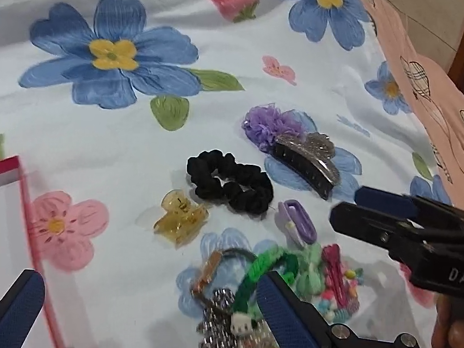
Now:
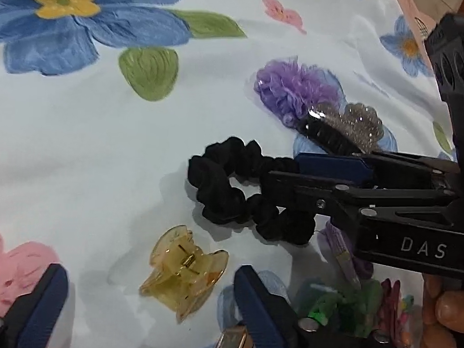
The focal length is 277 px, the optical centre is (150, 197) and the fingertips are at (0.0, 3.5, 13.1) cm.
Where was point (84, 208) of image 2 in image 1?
[124, 184]
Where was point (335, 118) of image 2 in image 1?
[295, 143]
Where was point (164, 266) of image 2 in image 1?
[169, 210]
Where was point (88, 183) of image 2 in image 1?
[127, 171]
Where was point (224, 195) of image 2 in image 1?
[206, 179]
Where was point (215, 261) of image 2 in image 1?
[198, 210]
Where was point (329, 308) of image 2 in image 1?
[277, 253]
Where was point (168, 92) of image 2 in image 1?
[180, 126]
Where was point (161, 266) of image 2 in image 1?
[167, 209]
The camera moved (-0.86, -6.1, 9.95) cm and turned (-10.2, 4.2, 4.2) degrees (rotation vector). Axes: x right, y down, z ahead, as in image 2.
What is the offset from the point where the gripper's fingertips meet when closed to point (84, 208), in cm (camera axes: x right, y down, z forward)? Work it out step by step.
Same point in image 1: (124, 184)
Lens distortion: small
Without the rotation = (124, 184) rotated by (10.2, -4.2, -4.2) degrees = (100, 136)
Disparity in y = 136 - 208 = -72 px
Pixels from centre = 136 - 197 = -61 px
Depth = (focal length · move down - pixels from centre · move ahead) / disparity = (277 · (-6.1) - (-61) · 9.95) / (-72) = (-1689.7 - (-606.95)) / (-72) = -1082.75 / (-72) = 15.0 cm
Right of the camera = (x - centre x) · depth / focal length = (84 - 150) · 15.0 / 277 = -3.6 cm
Down from the camera = (y - centre y) · depth / focal length = (208 - 197) · 15.0 / 277 = 0.6 cm
Offset = (right, down, depth) - fingertips = (-3.6, 0.6, 15.0) - (0.0, 3.5, 13.1) = (-3.6, -2.9, 1.9) cm
If I closed now, would that point be between the fingertips? no
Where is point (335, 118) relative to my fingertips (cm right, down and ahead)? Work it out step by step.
Same point in image 1: (295, 143)
Lens distortion: too large to triangulate
Depth by eye ≈ 18.1 cm
Right of the camera ≈ 15.0 cm
Down from the camera ≈ -6.4 cm
Offset = (right, down, depth) - fingertips = (15.0, -6.4, 18.1) - (0.0, 3.5, 13.1) = (15.0, -9.9, 5.0) cm
If I closed now, would that point be between the fingertips? no
